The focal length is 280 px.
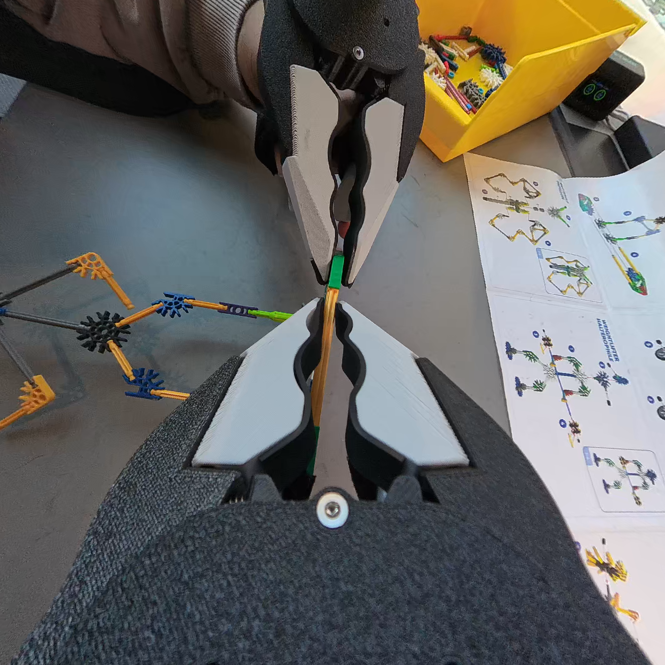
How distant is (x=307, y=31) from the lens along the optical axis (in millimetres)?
131

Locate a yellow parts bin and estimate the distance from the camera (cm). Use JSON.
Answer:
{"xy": [522, 72], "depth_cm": 22.9}

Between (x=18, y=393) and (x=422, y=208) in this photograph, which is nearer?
(x=18, y=393)

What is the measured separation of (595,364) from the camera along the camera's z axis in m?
0.258

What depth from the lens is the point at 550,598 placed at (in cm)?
4.2

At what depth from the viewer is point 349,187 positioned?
17.6cm

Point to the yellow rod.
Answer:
(324, 360)

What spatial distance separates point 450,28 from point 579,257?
0.393 m

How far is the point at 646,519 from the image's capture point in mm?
214

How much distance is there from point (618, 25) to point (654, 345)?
1.264 ft

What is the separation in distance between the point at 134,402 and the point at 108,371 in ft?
0.084

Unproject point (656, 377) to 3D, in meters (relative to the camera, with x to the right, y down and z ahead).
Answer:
(0.303, 0.042, 0.261)

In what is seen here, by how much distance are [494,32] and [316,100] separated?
497mm

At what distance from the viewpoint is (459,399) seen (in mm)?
80

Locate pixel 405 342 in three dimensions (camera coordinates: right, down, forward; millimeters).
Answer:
(58, 8, 223)

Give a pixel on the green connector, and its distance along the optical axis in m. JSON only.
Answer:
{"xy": [336, 271], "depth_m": 0.151}

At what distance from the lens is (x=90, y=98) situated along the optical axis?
23.2 cm

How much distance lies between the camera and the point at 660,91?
2.396m

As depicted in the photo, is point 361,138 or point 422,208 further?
point 422,208

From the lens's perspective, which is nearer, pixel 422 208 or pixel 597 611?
pixel 597 611
